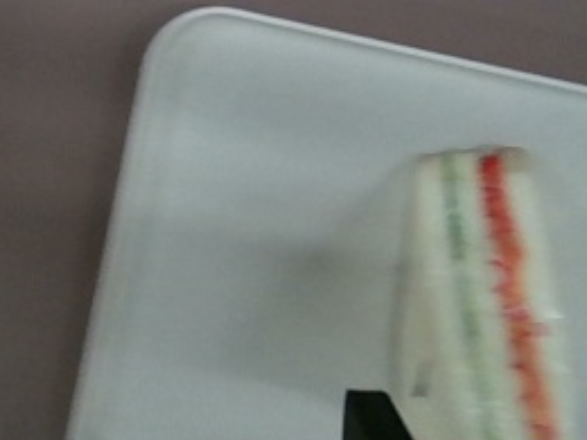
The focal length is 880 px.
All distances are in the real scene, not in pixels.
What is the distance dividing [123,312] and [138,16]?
0.490 ft

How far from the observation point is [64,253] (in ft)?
1.415

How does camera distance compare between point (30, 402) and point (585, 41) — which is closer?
point (585, 41)

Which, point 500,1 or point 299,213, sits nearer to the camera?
point 500,1

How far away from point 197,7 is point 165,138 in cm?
6.4

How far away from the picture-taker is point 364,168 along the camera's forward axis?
1.384 ft

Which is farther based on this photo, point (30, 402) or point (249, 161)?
point (30, 402)

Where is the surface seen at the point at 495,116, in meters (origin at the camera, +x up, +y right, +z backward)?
(0.048, 0.091, -0.416)

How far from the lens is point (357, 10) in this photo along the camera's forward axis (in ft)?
1.299

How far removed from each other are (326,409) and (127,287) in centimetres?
12.0

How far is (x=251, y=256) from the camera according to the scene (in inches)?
17.14

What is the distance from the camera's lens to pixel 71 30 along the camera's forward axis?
0.392m

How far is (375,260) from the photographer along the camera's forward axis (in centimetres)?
43.9

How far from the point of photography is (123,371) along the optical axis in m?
0.455

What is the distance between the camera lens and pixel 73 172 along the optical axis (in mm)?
417

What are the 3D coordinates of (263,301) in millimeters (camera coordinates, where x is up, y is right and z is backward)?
(-39, -16, -444)

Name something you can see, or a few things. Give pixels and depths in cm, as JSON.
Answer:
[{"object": "tray", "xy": [265, 269], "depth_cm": 43.8}]

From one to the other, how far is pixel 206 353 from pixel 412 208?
12.6cm
